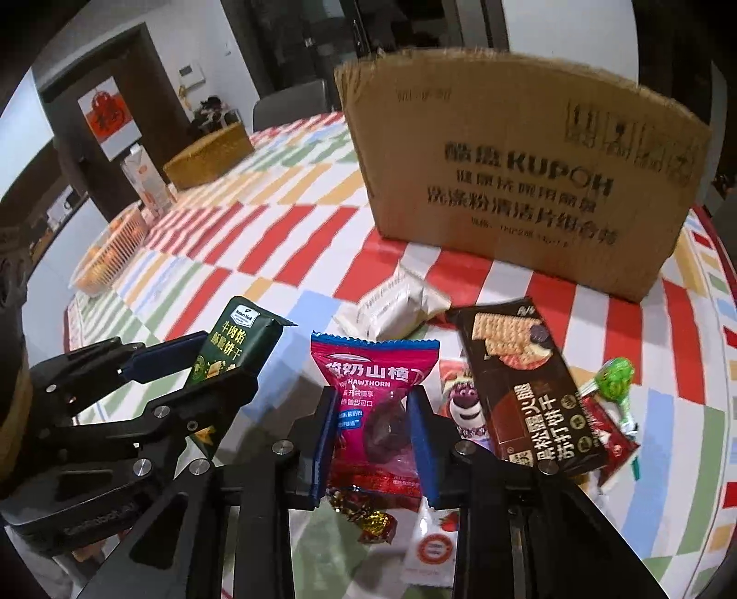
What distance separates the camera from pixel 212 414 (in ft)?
0.32

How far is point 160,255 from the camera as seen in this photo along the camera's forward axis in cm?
38.6

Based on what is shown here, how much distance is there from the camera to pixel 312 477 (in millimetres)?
70

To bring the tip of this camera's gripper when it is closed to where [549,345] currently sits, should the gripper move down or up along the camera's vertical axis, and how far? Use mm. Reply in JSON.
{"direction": "up", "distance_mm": 21}

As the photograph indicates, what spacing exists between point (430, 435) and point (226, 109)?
2.42 meters

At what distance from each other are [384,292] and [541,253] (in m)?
0.12

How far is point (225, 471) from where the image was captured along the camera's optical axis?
6.8 cm

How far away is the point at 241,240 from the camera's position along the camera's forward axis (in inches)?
12.54

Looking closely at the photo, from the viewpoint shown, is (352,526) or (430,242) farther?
(430,242)

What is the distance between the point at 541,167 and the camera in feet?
0.41

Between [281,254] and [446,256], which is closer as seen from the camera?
[446,256]

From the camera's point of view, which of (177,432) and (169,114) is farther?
(169,114)

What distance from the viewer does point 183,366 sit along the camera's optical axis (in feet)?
0.44

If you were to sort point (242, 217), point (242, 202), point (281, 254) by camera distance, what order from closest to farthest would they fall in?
point (281, 254) → point (242, 217) → point (242, 202)

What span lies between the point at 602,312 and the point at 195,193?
2.493ft

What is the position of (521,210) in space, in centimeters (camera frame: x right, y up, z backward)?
(9.5, 6.9, -15.5)

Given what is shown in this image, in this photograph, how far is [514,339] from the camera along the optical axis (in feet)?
0.48

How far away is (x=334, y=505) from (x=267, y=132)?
38.10 inches

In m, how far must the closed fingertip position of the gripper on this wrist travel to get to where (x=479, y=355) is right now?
0.06

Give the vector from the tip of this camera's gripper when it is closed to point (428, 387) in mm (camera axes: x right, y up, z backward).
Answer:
(32, -5, -34)

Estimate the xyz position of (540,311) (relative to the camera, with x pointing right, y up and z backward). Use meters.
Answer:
(0.117, 0.004, -0.173)

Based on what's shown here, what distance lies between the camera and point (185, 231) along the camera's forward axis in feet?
1.33

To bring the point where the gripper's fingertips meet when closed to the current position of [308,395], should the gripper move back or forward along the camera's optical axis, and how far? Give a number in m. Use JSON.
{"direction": "forward", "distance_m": 0.051}

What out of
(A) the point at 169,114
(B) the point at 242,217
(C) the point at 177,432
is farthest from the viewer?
(A) the point at 169,114

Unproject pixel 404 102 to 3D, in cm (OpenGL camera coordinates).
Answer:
(1.8, 12.5, -13.0)

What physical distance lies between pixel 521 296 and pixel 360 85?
178 mm

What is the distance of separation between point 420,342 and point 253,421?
13.2cm
